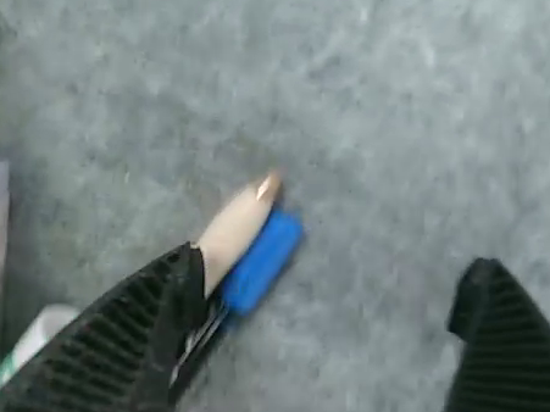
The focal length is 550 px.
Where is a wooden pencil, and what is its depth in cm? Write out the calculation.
Location: (240, 218)
Opposite edges: (216, 214), (252, 241)
Apparent span = √((252 − 216)² + (241 − 214)²) = 45 px
True span ≈ 1.1 cm
Distance = focal length × true span / apparent span = 550 × 1.1 / 45 = 13.4 cm
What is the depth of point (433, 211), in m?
0.133
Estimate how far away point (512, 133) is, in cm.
12.6
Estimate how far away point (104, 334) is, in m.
0.098
